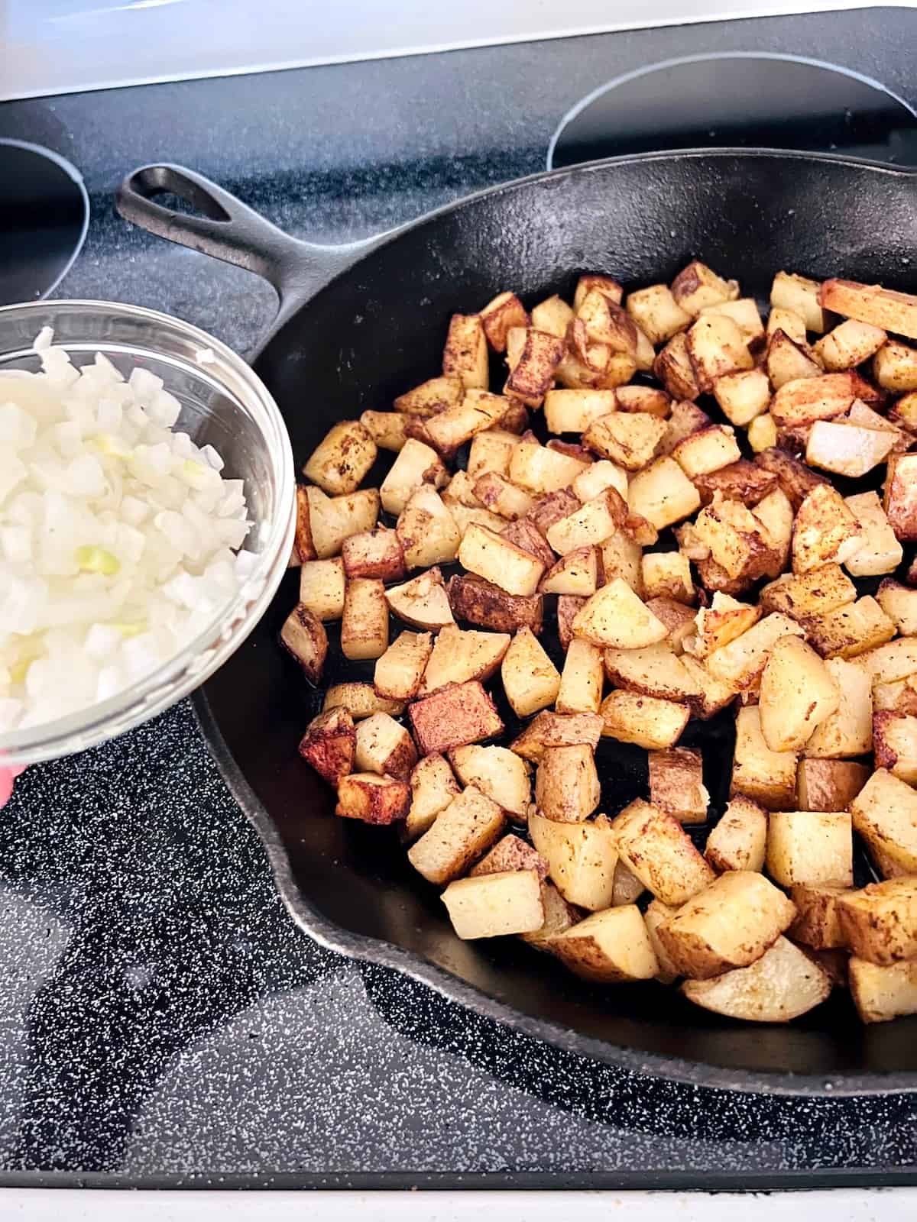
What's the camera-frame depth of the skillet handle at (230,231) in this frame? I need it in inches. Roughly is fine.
It's about 23 inches away.
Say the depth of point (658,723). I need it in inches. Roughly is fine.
Its depth is about 22 inches.
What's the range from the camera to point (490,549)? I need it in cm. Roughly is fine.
Looks like 57 centimeters.
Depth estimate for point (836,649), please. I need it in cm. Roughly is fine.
I'd say 57 centimeters.
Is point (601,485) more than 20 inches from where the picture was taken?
Yep
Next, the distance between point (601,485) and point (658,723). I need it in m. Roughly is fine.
That's roughly 0.10 meters.
